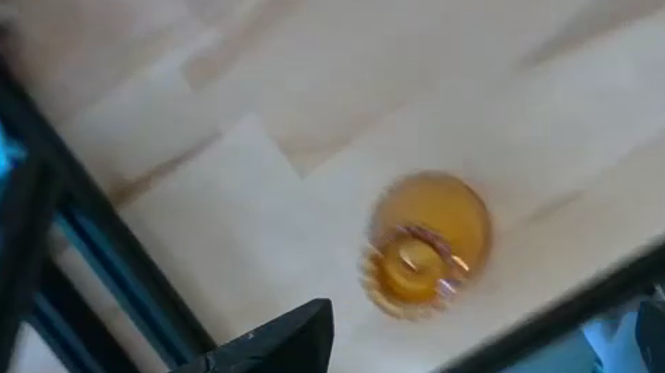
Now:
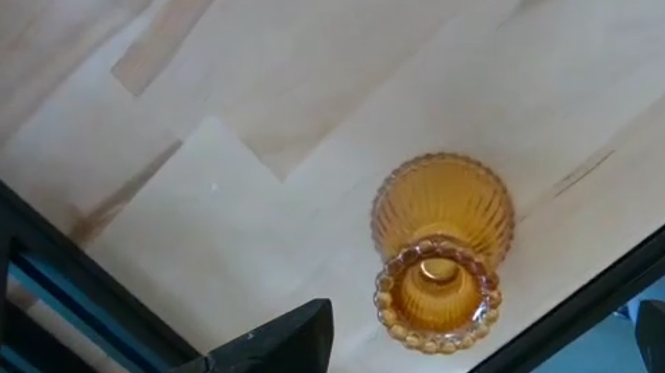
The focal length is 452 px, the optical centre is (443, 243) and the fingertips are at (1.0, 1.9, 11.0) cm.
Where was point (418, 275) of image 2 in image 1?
[401, 262]
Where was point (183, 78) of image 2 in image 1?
[236, 82]
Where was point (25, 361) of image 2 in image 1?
[54, 309]
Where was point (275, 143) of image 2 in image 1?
[300, 146]
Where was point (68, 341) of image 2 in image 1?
[88, 292]
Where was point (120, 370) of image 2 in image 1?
[128, 323]
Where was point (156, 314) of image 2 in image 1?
[167, 278]
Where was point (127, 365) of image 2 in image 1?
[135, 319]
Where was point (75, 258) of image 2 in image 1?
[110, 217]
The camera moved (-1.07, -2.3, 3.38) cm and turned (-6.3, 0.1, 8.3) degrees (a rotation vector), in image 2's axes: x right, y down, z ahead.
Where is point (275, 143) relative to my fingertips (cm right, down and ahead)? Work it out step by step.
Match in image 1: (300, 146)
Lens distortion: small
With the camera's turn undone = (300, 146) rotated by (6.3, -0.1, -8.3) degrees = (279, 115)
Disparity in y = 115 - 143 = -28 px
Pixels from centre = 115 - 243 = -128 px
Depth = (focal length * move down - pixels from centre * move ahead) / disparity = (452 * (-2.3) - (-128) * 3.38) / (-28) = (-1039.6 - (-432.64)) / (-28) = -606.96 / (-28) = 21.7 cm
Right of the camera = (x - centre x) * depth / focal length = (275 - 443) * 21.7 / 452 = -8.1 cm
Down from the camera = (y - centre y) * depth / focal length = (143 - 243) * 21.7 / 452 = -4.8 cm
From the fingertips = (right, down, depth) - fingertips = (-8.1, -4.8, 21.7) - (1.0, 1.9, 11.0) = (-9.1, -6.7, 10.7) cm
Between the fingers? no
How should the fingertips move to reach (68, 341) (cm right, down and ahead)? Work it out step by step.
Match in image 1: (88, 292)
Lens distortion: small
With the camera's turn undone = (88, 292) rotated by (6.3, -0.1, -8.3) degrees = (98, 292)
Disparity in y = 292 - 341 = -49 px
Pixels from centre = 292 - 243 = 49 px
Depth = (focal length * move down - pixels from centre * move ahead) / disparity = (452 * (-2.3) - 49 * 3.38) / (-49) = (-1039.6 - 165.62) / (-49) = -1205.22 / (-49) = 24.6 cm
Right of the camera ~ -20.7 cm
Down from the camera ~ 5.4 cm
From the fingertips = (right, down, depth) - fingertips = (-20.7, 5.4, 24.6) - (1.0, 1.9, 11.0) = (-21.7, 3.5, 13.6) cm
Between the fingers? no
